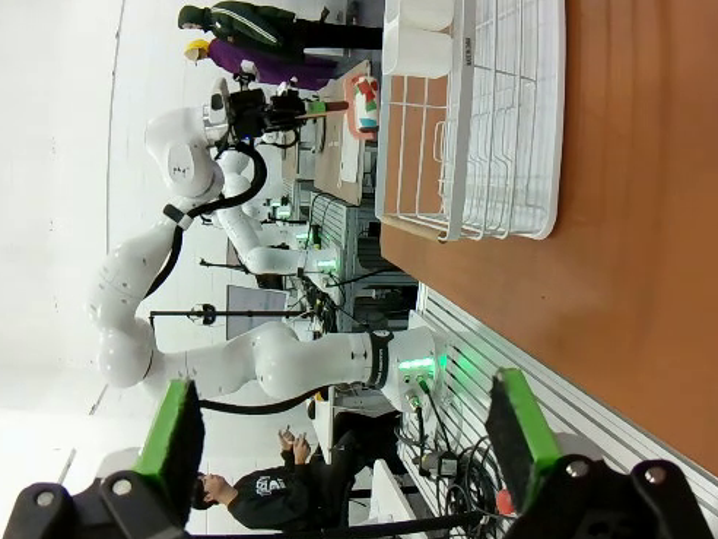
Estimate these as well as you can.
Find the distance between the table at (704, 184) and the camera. 0.39 metres
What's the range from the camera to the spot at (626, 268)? 0.49 metres
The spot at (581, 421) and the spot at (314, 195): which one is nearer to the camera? The spot at (581, 421)
